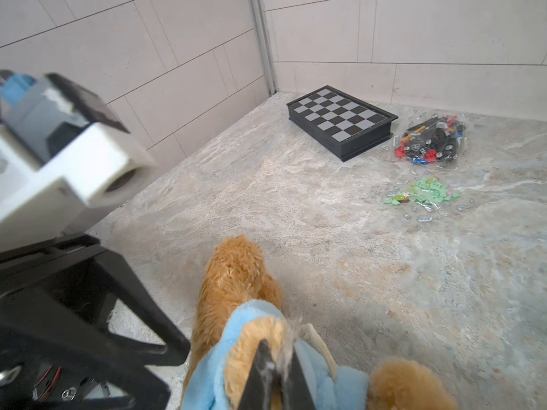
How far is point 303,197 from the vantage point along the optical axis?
16.64 inches

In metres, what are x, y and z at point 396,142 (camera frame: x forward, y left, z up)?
(0.453, -0.234, 0.109)

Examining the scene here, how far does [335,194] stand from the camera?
0.411 m

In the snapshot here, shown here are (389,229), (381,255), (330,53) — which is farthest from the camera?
(330,53)

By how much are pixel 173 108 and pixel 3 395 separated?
648mm

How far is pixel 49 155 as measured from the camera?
9.7 cm

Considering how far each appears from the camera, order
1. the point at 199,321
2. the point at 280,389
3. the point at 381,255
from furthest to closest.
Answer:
the point at 381,255 → the point at 199,321 → the point at 280,389

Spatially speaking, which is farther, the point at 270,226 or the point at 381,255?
the point at 270,226

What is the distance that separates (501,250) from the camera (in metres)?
0.284

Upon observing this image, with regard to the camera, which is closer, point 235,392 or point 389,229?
point 235,392

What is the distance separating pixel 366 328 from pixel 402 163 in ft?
0.960

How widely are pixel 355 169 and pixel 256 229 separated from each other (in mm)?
216

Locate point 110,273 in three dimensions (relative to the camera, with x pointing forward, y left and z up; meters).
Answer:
(0.134, 0.098, -0.039)

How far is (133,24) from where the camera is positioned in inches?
20.99

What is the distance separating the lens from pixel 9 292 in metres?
0.088

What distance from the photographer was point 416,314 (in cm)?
25.5

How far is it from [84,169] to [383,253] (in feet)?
1.067

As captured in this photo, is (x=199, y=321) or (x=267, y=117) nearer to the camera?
(x=199, y=321)

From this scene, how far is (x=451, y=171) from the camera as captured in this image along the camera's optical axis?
38.5 cm

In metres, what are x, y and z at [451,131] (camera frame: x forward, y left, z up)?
(0.397, -0.296, 0.112)

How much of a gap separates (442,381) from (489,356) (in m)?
0.051

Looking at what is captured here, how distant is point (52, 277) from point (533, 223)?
1.565 feet

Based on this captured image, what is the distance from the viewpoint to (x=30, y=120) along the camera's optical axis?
95 mm
